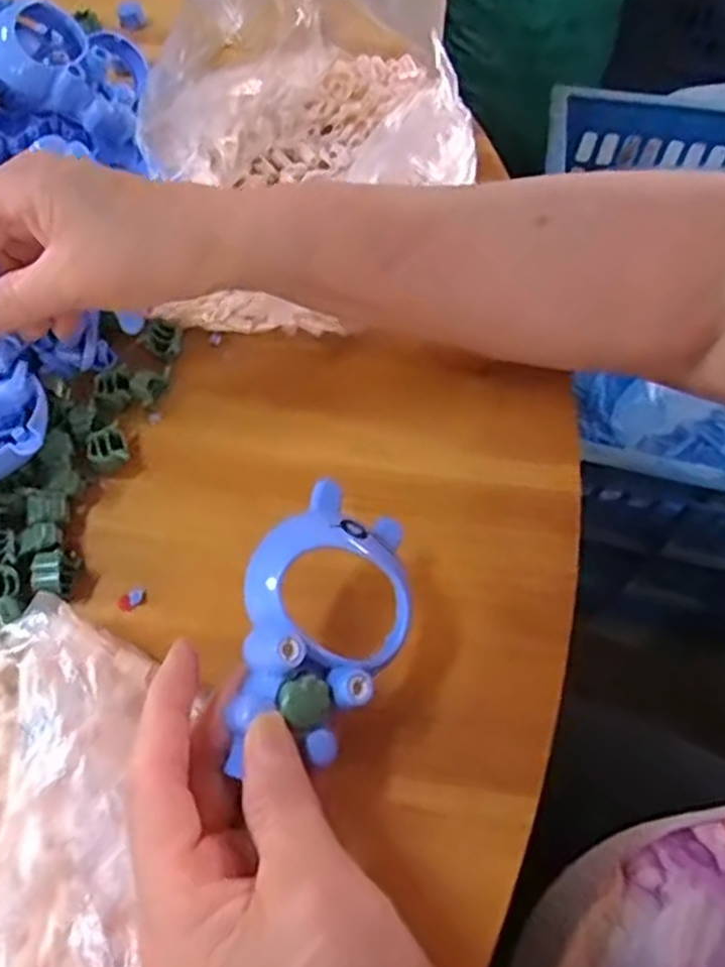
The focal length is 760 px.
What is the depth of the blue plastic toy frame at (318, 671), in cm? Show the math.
Edges: (342, 491), (304, 755)
Physical size ~ 9.0 cm
Size in pixels = sqrt((342 - 304)**2 + (755 - 491)**2) = 267 px
Depth = focal length * physical size / size in pixels = 760 * 9.0 / 267 = 25.6 cm
